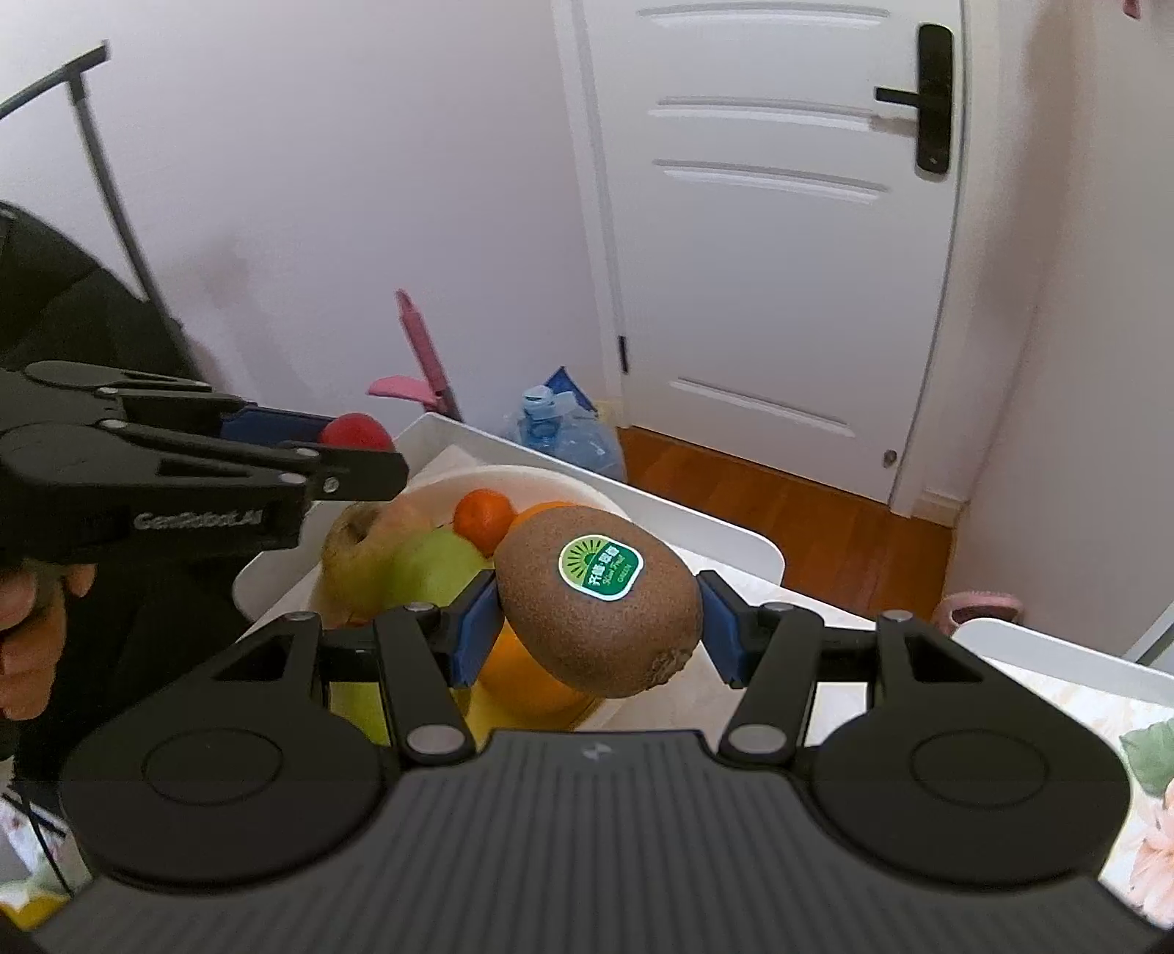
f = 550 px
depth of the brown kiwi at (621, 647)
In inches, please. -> 4.3in.
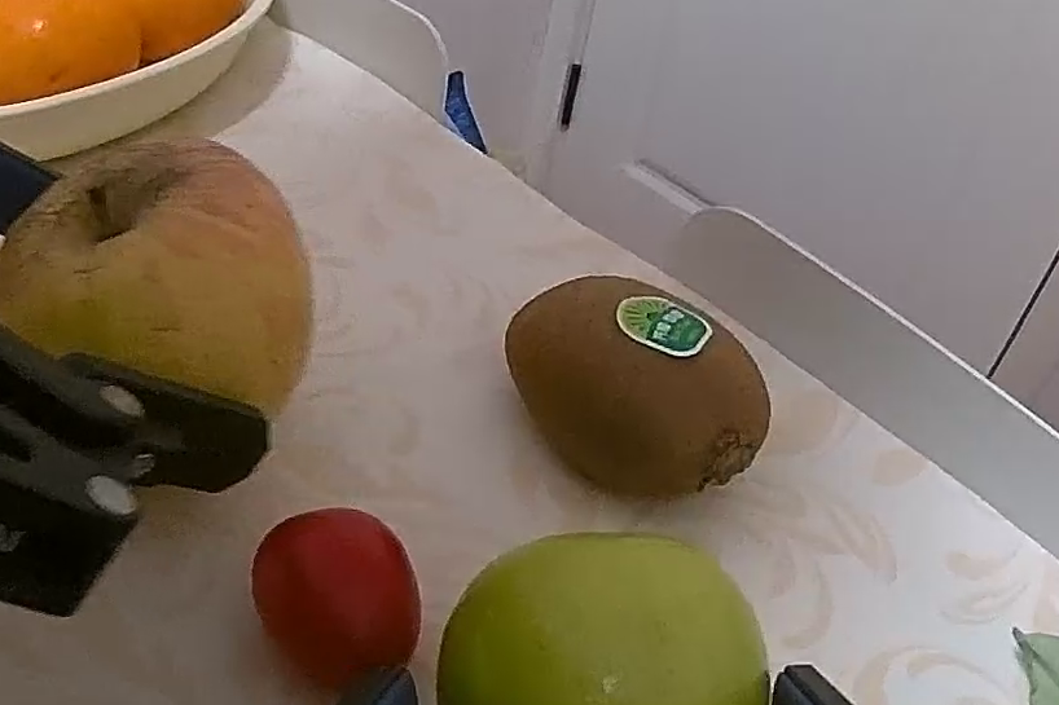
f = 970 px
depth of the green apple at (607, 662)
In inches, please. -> 4.7in.
